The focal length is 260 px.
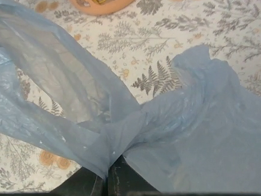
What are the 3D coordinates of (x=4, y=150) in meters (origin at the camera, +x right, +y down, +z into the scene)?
(-0.275, 0.114, 0.532)

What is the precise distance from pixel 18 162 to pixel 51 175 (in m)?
0.088

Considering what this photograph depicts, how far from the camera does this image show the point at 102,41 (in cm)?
57.2

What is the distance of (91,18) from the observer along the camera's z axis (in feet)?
1.996

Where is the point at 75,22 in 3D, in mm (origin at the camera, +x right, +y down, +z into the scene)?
(-132, -179, 621)

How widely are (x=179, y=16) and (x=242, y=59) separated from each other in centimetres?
15.4

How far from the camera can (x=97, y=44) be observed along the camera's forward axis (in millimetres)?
572

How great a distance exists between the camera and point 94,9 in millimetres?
574

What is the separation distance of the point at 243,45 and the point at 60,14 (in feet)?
1.393

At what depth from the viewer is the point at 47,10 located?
2.201 feet

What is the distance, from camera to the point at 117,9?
1.905 ft

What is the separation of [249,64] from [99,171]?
0.423 meters

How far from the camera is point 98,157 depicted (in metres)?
0.112

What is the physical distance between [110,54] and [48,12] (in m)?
0.243

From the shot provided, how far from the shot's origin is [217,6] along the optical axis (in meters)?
0.519

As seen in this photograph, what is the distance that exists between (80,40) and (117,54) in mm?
108

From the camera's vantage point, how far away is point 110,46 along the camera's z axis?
559 millimetres

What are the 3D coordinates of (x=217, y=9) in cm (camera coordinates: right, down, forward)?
(16.2, -16.7, 51.8)
